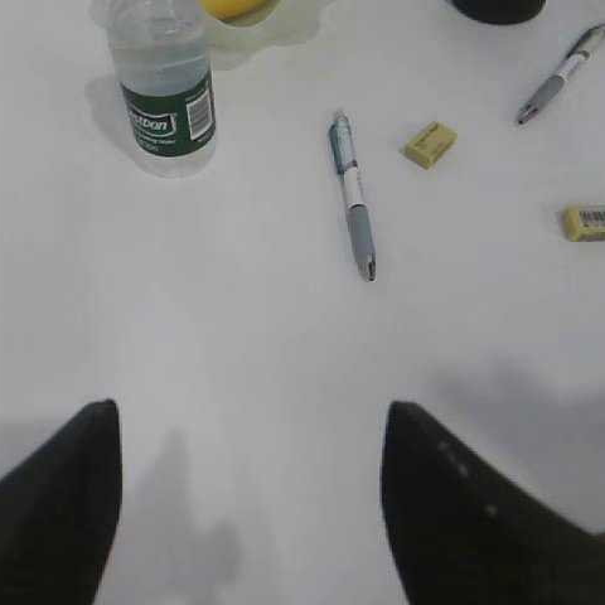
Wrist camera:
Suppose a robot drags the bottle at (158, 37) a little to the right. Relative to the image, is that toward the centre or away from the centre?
Toward the centre
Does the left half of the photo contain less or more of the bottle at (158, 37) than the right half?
More
